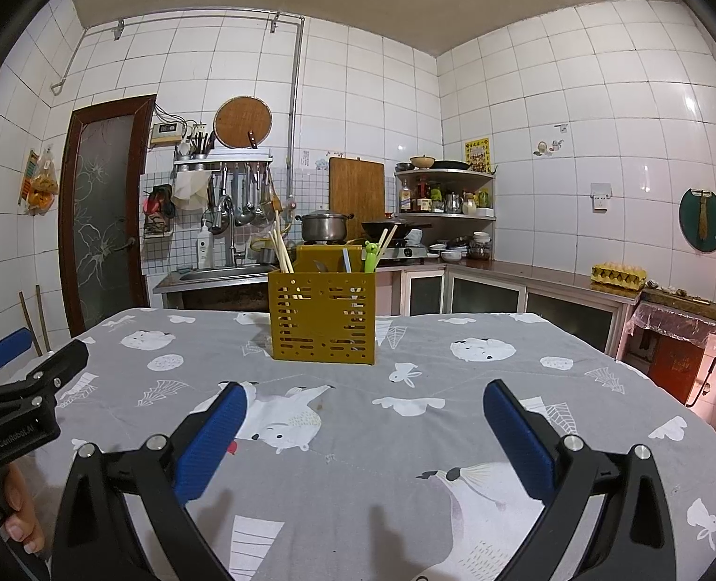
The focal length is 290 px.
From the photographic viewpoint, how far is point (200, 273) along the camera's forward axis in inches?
50.73

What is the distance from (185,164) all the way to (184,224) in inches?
14.05

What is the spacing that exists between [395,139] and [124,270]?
2.10 meters

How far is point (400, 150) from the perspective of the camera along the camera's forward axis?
6.734 feet

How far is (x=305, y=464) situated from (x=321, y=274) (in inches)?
9.69

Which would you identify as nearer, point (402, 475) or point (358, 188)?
point (402, 475)

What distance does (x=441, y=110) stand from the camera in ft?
7.15

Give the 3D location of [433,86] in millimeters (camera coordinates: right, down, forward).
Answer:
(680, -1885, 2103)

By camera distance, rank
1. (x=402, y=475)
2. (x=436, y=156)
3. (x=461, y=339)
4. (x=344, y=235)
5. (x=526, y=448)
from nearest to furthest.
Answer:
(x=526, y=448) → (x=402, y=475) → (x=461, y=339) → (x=344, y=235) → (x=436, y=156)

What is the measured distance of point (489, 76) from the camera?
1.64 meters

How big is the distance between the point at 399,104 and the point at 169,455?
2502mm

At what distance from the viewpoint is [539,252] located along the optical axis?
1.63m

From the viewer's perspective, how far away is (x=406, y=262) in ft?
5.19

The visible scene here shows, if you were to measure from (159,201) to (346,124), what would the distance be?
1.34 meters

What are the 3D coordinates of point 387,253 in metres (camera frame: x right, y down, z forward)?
(0.158, -0.196, 1.534)

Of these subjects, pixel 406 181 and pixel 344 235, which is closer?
pixel 344 235

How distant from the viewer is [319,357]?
0.41 meters

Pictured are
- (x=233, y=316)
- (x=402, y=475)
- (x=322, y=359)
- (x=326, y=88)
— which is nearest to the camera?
(x=402, y=475)

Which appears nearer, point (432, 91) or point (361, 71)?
point (361, 71)

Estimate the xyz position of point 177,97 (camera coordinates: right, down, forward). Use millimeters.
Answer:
(-1117, -1201, 1223)

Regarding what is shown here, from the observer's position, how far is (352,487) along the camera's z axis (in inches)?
7.18

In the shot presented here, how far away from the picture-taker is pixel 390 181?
205.4cm

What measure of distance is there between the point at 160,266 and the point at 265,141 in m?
0.99
